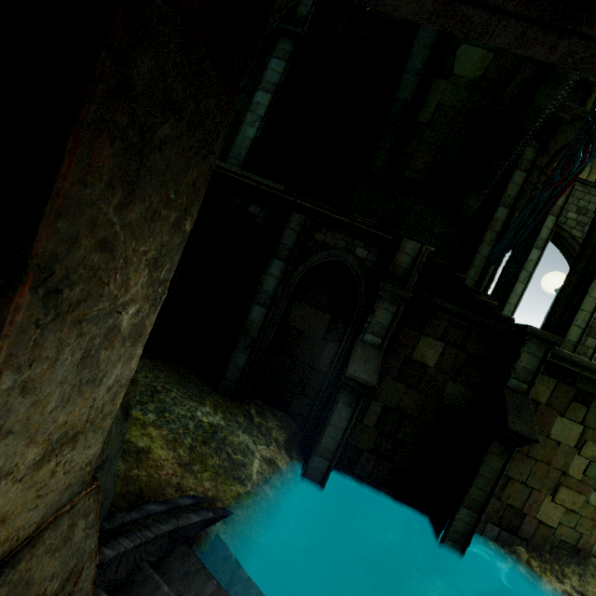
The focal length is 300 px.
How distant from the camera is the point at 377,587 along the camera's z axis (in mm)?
5605

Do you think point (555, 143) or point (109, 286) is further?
point (555, 143)

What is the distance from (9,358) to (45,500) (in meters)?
0.73

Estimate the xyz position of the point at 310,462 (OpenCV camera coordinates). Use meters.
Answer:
(0.29, 3.77, 6.83)

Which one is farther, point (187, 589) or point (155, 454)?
point (155, 454)

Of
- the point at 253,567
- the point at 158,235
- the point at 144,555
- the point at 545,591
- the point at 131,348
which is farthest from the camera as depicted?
the point at 545,591

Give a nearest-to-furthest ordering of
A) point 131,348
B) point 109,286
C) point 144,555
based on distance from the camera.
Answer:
point 109,286
point 131,348
point 144,555

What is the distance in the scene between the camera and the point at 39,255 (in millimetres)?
699

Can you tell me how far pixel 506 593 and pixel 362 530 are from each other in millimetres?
3235

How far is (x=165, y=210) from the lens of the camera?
105 centimetres

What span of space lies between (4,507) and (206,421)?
6070 millimetres

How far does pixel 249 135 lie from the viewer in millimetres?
9445

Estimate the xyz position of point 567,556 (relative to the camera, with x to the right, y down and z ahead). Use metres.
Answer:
(6.57, 6.30, 7.26)

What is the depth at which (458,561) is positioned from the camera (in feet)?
21.6

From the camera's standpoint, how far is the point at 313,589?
4.94 metres

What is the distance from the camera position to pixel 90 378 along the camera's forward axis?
3.44ft

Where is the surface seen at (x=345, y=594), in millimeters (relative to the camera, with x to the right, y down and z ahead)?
(836, 5171, 5195)

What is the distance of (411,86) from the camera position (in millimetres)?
8242

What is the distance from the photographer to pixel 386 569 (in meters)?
6.02

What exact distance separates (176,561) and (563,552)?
927 centimetres

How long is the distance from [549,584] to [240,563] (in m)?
7.47

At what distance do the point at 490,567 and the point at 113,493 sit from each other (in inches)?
333

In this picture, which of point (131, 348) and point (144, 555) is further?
point (144, 555)
